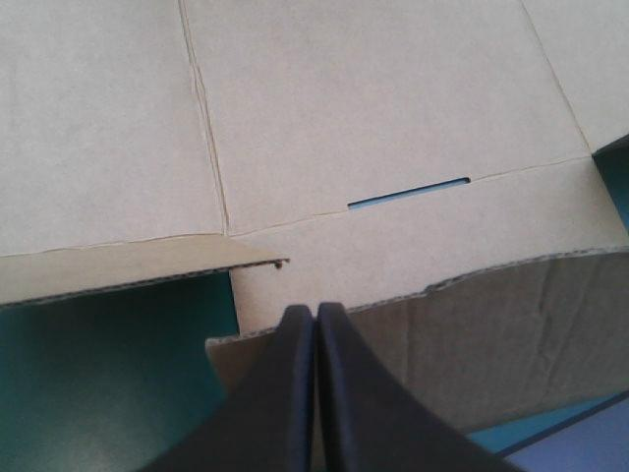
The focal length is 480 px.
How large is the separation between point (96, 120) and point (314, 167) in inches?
4.43

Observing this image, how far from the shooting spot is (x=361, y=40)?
261 mm

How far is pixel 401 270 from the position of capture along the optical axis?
0.222 meters

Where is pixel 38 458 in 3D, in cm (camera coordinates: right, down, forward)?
(-11.0, 10.0, 19.8)

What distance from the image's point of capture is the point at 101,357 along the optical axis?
211 millimetres

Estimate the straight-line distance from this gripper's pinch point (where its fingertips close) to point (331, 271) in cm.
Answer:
10.2

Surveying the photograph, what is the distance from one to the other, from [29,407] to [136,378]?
45 millimetres

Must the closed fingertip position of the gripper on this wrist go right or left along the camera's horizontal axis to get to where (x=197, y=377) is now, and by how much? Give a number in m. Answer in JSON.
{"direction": "left", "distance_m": 0.050}

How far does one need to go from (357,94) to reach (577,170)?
11.3 cm

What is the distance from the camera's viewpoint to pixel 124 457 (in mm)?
199

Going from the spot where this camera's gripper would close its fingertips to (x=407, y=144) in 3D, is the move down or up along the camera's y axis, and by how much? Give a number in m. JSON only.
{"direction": "up", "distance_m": 0.065}

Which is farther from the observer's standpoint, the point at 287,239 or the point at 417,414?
the point at 287,239

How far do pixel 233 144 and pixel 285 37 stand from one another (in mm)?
68

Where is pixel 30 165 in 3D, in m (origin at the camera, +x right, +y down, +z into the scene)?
(-0.136, -0.023, 0.239)

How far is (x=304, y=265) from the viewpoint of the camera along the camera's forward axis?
0.732ft

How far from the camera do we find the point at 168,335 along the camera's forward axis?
21.3 centimetres

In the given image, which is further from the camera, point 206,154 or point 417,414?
point 206,154

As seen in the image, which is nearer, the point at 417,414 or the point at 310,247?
the point at 417,414

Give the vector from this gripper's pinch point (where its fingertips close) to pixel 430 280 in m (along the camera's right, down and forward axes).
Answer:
(0.053, 0.000, 0.100)

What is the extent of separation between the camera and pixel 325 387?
94 millimetres

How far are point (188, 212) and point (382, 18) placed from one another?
5.83 inches

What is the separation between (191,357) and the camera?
0.689 feet

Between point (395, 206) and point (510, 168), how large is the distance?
0.059 metres

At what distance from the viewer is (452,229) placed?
228 mm

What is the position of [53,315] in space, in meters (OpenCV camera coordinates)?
(-0.113, 0.046, 0.216)
